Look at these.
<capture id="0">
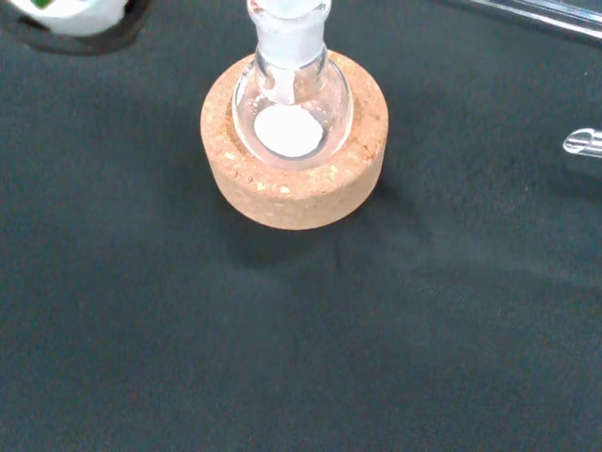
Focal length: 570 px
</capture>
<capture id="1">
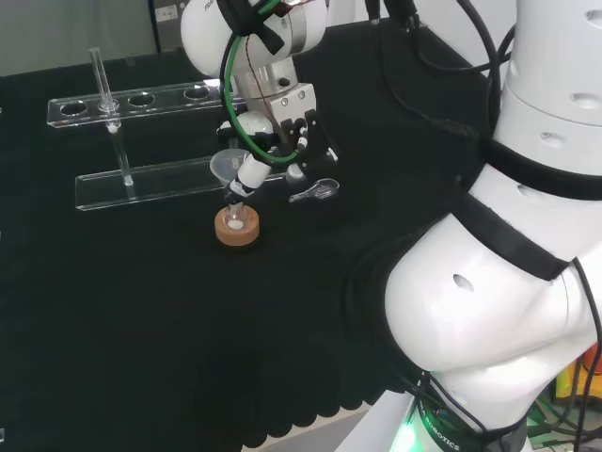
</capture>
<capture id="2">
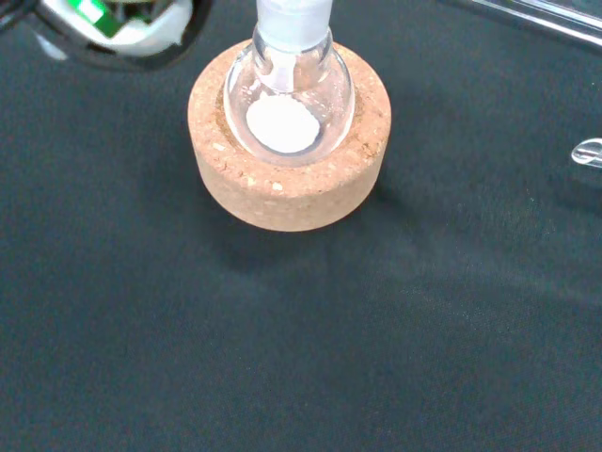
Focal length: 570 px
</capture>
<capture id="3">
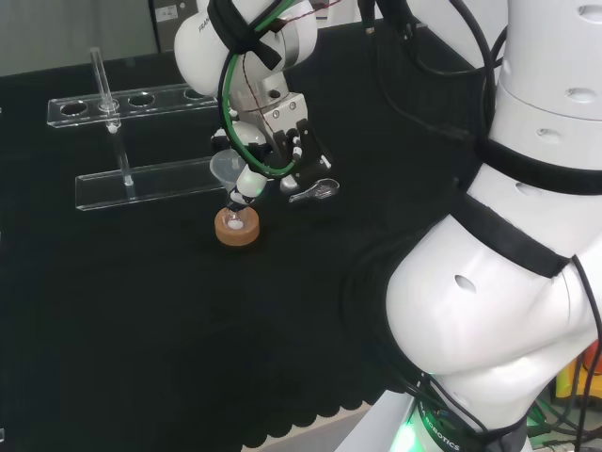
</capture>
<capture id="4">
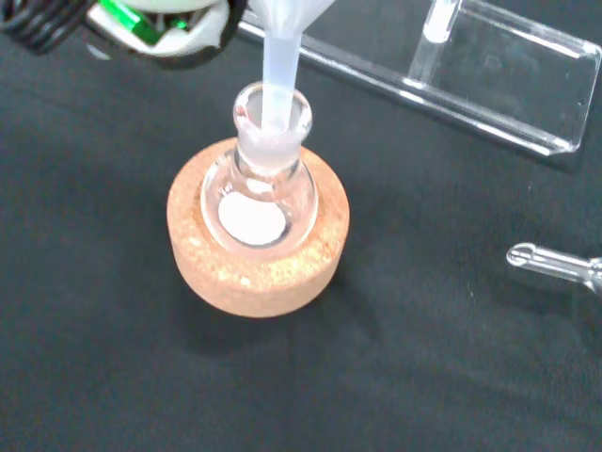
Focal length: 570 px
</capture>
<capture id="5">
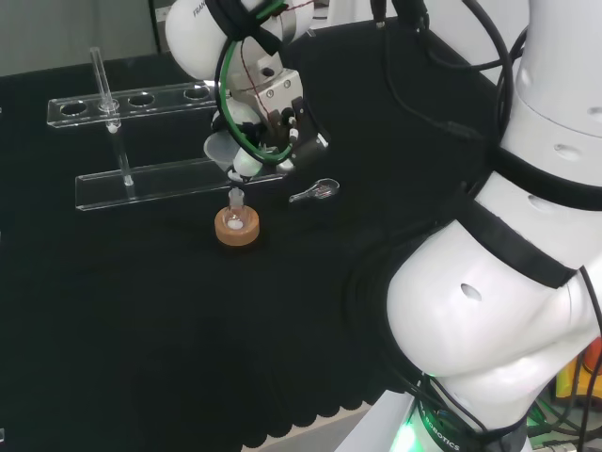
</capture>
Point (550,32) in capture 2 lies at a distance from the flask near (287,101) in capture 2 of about 0.164 metres.
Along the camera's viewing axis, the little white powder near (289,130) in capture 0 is 0.229 metres out.
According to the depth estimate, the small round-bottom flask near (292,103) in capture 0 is 0.221 metres from the camera.
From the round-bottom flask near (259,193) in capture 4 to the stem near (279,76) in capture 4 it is 0.062 metres.
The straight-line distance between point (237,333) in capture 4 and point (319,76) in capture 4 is 0.164 metres.
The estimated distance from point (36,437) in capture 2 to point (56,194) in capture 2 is 0.094 metres.
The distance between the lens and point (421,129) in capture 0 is 0.274 metres.
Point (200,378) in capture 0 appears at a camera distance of 0.222 metres.
